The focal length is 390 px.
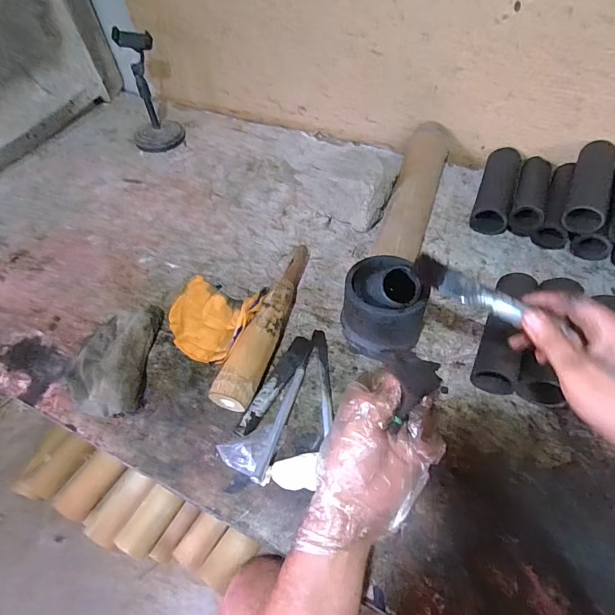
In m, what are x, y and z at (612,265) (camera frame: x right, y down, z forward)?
(0.479, -0.066, 0.607)

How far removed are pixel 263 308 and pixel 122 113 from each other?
0.741 m

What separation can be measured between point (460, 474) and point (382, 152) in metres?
0.652

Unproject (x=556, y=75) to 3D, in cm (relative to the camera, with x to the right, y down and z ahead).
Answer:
(39.1, -36.4, 60.7)

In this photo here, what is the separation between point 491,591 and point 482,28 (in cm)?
75.2

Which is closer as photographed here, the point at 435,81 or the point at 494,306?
the point at 494,306

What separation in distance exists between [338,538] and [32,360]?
1.579 feet

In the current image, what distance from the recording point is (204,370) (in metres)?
0.531

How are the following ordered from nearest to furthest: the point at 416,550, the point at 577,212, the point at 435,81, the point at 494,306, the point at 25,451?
the point at 494,306, the point at 416,550, the point at 577,212, the point at 435,81, the point at 25,451

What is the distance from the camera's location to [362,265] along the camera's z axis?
51.0cm

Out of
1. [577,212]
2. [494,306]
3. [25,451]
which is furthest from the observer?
[25,451]

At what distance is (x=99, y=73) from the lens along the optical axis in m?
0.946

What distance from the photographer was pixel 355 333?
509 mm

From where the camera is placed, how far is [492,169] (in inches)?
27.91

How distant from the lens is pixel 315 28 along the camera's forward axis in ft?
2.337

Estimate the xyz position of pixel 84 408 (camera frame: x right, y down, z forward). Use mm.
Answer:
(-282, 128, 491)

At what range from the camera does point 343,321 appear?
0.527 m

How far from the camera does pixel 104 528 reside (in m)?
0.794

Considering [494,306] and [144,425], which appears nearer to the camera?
[494,306]

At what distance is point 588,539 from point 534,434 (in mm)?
110

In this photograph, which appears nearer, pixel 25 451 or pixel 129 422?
pixel 129 422

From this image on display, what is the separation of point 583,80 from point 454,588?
721mm

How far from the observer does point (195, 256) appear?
66.2 cm
